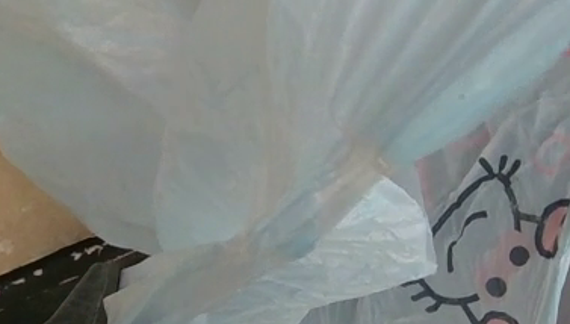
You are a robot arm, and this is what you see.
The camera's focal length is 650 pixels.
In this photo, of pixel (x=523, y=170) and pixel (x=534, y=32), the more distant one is pixel (x=523, y=170).
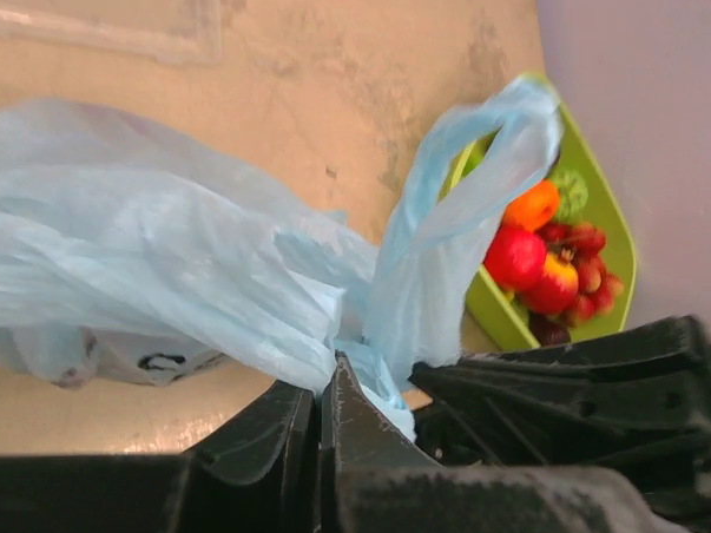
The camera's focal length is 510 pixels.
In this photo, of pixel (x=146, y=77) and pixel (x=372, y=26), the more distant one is pixel (x=372, y=26).
